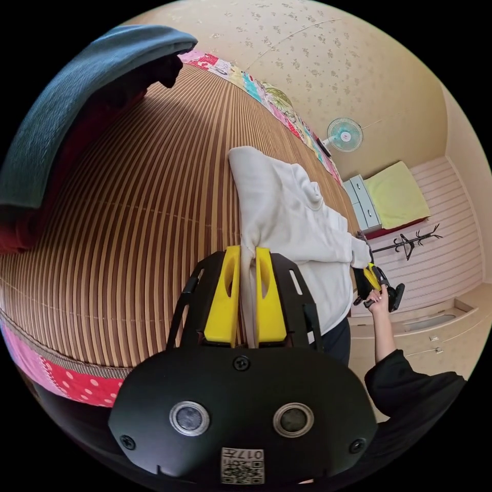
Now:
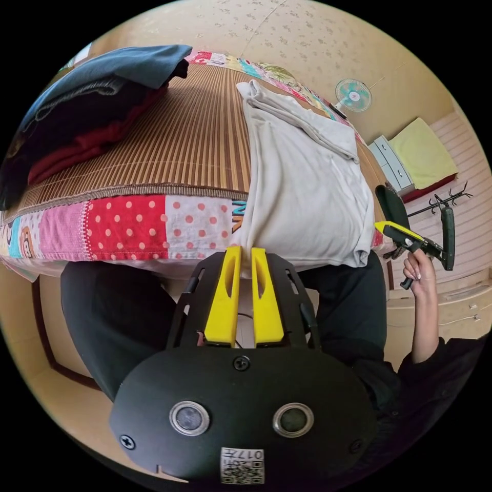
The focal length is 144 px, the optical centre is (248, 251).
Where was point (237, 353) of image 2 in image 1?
on the gripper
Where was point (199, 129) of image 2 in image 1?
[165, 219]
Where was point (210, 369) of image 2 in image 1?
on the gripper
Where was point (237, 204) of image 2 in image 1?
hidden
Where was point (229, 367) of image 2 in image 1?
on the gripper
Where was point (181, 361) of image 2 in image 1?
on the gripper
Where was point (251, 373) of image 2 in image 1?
on the gripper
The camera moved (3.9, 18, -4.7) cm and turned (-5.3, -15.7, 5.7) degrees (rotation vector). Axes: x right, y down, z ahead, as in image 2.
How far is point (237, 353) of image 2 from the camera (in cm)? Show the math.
Same point in image 1: it moves with the camera, so can't triangulate
Depth ~ 4.9 cm
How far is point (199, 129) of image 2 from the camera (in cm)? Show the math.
Same point in image 1: (165, 219)
Lens distortion: too large to triangulate
Depth ~ 19.6 cm
